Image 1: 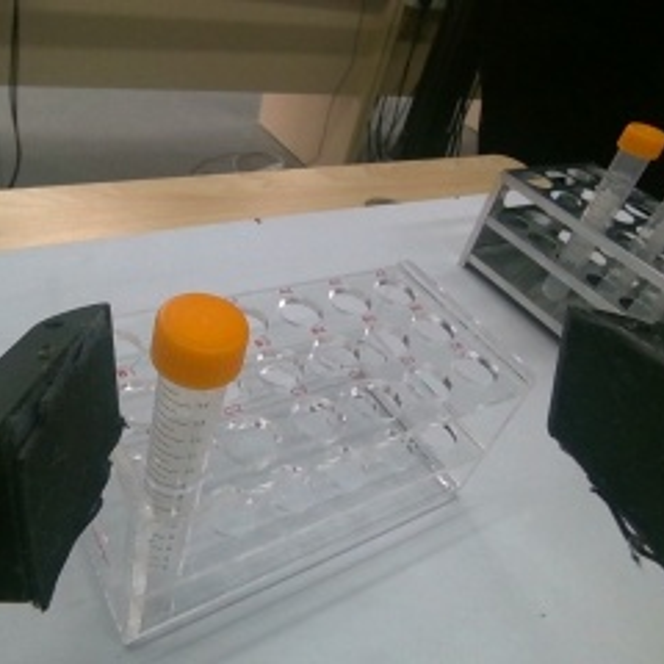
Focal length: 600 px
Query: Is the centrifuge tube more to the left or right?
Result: Right
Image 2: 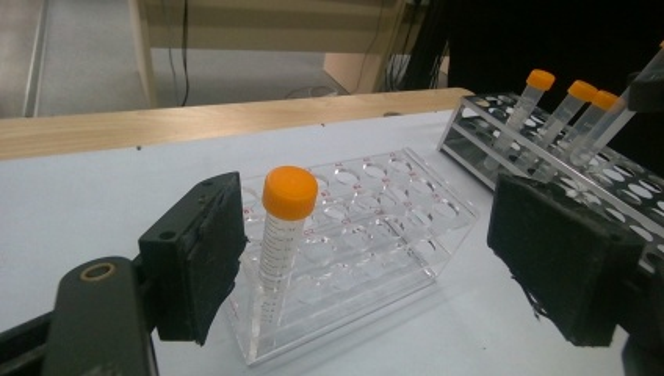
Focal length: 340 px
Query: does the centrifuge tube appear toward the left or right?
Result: Right
